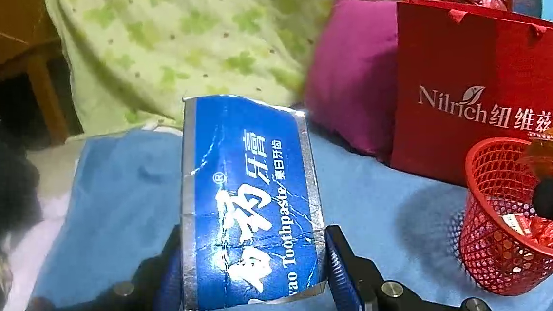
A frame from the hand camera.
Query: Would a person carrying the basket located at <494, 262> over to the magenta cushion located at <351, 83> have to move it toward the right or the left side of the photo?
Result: left
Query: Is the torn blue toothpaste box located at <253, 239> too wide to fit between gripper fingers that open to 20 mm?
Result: yes
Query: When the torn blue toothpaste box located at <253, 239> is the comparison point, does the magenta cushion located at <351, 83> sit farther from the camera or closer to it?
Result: farther
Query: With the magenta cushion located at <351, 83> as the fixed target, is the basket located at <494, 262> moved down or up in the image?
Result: up
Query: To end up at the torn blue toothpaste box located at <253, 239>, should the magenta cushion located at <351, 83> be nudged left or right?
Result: left
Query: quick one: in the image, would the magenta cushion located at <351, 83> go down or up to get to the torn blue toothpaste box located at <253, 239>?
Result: down
